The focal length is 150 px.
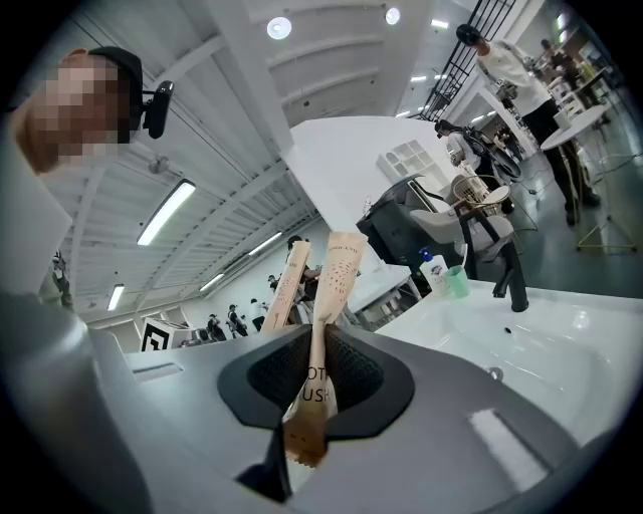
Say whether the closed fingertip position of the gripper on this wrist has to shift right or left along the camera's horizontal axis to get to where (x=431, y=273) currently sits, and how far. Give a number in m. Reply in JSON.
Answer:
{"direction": "right", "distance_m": 0.397}

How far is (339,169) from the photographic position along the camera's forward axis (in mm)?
2557

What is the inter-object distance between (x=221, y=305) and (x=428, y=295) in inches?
203.47

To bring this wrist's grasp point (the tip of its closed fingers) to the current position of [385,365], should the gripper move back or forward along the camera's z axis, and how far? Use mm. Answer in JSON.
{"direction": "back", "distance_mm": 49}

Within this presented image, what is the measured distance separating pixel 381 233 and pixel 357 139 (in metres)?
2.286

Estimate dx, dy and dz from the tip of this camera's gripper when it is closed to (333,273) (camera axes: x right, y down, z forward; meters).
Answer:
(0.015, -0.036, 0.008)

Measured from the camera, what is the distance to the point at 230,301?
4033mm

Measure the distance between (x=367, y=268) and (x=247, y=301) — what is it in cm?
383.9

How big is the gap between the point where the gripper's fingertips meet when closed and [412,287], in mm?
1043

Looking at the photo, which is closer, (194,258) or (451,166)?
(451,166)

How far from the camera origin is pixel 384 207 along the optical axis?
1301 mm

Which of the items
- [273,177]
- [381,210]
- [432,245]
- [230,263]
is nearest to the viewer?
[432,245]

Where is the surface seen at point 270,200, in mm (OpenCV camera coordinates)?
(-1113, -1088, 3118)

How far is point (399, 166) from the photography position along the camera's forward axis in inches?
92.68

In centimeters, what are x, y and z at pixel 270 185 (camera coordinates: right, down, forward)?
(-97.2, -123.6, 267.3)

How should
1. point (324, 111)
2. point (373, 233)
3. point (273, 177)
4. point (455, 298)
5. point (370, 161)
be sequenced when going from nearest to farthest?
point (455, 298) < point (373, 233) < point (273, 177) < point (370, 161) < point (324, 111)

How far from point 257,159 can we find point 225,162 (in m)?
0.497

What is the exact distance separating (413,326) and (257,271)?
4.322 meters

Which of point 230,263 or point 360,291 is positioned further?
point 230,263

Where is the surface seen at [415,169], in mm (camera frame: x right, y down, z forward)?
(1710, -1494, 2346)

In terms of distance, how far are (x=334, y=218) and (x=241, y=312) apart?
13.280 feet

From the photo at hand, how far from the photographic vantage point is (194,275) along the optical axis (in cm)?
359.0

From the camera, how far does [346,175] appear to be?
2.546m

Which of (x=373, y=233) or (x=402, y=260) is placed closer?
(x=402, y=260)

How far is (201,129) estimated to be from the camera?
104.8 centimetres

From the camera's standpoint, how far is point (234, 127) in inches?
51.78

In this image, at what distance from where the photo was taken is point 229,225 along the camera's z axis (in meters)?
2.922
